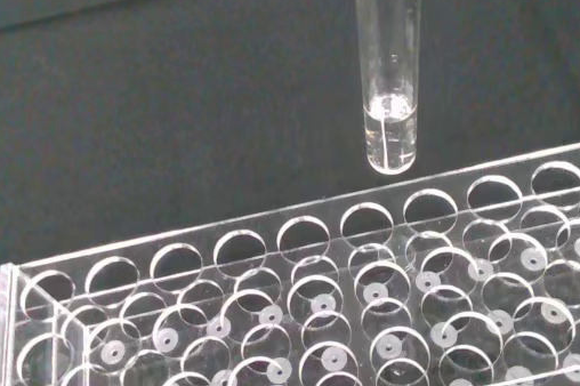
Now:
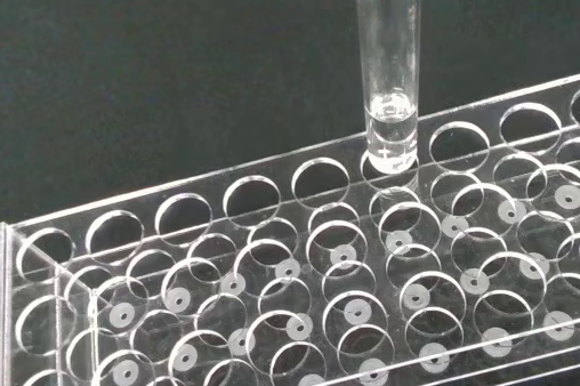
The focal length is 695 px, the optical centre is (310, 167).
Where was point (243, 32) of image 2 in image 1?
[241, 88]
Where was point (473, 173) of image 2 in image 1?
[445, 234]
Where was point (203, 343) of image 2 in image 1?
[189, 383]
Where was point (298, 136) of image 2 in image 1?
[287, 189]
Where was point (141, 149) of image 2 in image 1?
[139, 194]
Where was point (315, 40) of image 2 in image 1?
[307, 99]
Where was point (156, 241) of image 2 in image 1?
[150, 285]
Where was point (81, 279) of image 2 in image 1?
[78, 317]
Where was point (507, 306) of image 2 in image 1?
[469, 361]
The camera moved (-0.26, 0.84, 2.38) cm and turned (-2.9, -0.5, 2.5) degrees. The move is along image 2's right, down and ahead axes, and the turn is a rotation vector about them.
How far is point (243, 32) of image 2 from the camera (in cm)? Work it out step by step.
Match in image 1: (241, 88)
Lens distortion: small
With the camera's turn undone = (241, 88) rotated by (2.9, 0.5, -2.5) degrees = (242, 55)
Parallax in y = 55 - 32 = 23 px
Pixels from centre = 55 - 167 = -112 px
Depth = (focal length * move down - pixels from centre * move ahead) / parallax = (695 * 0.84 - (-112) * 2.38) / 23 = (583.8 - (-266.56)) / 23 = 850.36 / 23 = 37.0 cm
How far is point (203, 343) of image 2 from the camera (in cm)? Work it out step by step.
Match in image 1: (189, 383)
Lens distortion: small
With the camera's turn undone = (189, 383) rotated by (2.9, 0.5, -2.5) degrees = (206, 350)
Parallax in y = 350 - 343 = 7 px, too small to triangulate
Estimated depth ≈ 28.2 cm
